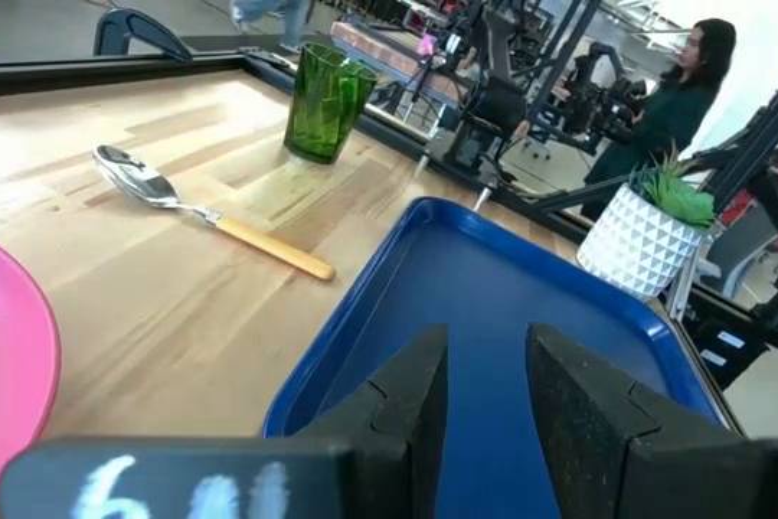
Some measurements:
I need to center on the spoon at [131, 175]. Shift left or right?
A: right B: left
Answer:
B
Euclidean distance, fingertips → the plate at [22, 338]?
A: 13.3 centimetres B: 20.5 centimetres
Answer:
B
Report the depth value at the spoon.
A: 22.3 centimetres B: 33.8 centimetres
Answer:
B
